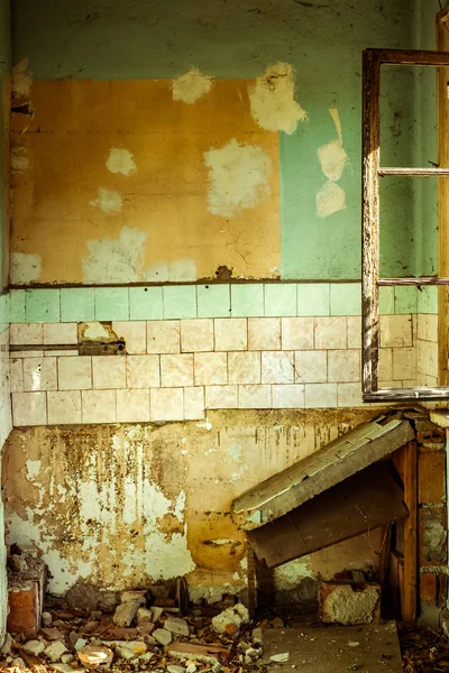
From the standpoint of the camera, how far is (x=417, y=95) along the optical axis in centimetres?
408

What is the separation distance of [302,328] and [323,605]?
1.55m

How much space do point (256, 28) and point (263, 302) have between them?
1.57m

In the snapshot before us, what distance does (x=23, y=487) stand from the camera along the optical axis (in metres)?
4.08

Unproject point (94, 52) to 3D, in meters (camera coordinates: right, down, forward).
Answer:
(-0.74, -1.62, 3.98)

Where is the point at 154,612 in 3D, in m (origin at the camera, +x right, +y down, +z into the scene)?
(-0.39, 1.55, 3.92)

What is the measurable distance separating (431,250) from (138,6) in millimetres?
2170

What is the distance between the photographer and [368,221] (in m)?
3.19

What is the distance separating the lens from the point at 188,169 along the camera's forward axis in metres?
4.04

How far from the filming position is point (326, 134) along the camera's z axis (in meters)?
4.07

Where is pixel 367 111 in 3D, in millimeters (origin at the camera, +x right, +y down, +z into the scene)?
(653, -1028, 3193)

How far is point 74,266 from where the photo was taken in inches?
159

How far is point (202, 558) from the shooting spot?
13.6 ft

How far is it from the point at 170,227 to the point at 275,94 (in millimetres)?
977

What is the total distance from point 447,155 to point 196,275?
4.97 feet

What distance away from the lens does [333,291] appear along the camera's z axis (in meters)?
4.11

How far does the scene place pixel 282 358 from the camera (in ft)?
13.5

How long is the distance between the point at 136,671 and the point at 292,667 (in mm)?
764
